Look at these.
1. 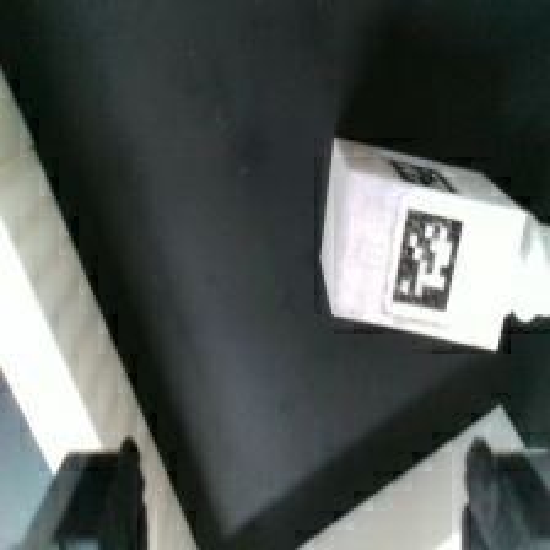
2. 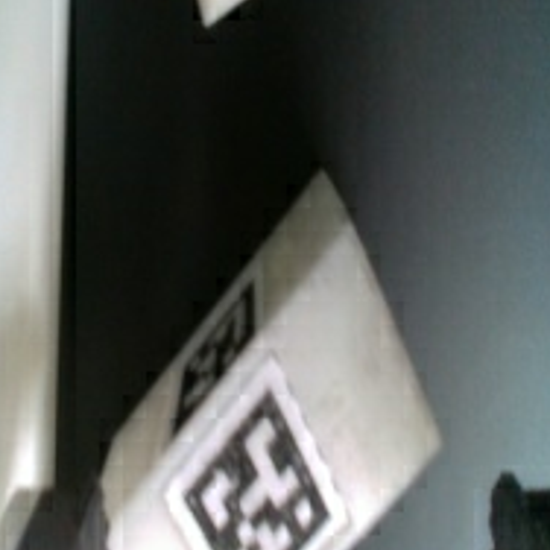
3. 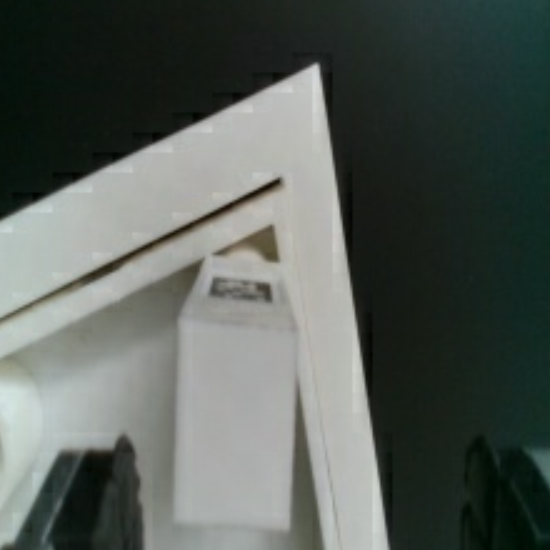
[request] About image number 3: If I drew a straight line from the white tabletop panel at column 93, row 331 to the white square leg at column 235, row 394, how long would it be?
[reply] 115 millimeters
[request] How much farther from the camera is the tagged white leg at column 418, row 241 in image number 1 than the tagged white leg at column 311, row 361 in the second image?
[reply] 53 millimeters
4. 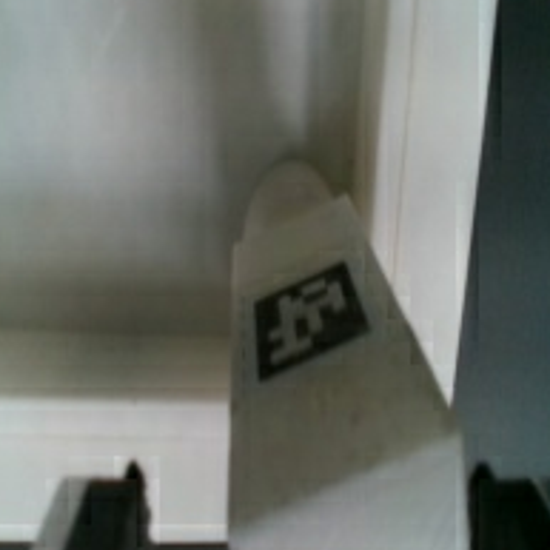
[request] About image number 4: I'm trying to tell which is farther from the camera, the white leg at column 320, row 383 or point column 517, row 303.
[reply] point column 517, row 303
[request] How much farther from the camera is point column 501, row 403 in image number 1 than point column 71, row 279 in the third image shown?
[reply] 30 millimeters
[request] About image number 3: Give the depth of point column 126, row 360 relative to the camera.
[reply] 188 millimeters
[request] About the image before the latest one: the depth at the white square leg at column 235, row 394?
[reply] 99 millimeters
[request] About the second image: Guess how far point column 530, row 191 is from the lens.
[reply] 112 millimeters
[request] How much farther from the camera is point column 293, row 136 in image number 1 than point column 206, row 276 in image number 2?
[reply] 45 millimeters
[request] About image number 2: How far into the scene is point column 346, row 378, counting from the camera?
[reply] 82 millimeters
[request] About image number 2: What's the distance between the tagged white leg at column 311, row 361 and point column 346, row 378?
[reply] 7 millimeters
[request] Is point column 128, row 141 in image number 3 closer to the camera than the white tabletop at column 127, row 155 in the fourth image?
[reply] no
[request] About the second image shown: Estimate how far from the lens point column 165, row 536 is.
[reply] 88 millimeters
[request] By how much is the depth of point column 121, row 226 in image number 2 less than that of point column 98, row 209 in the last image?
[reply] 38 millimeters
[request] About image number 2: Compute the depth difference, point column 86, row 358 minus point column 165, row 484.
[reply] 25 millimeters
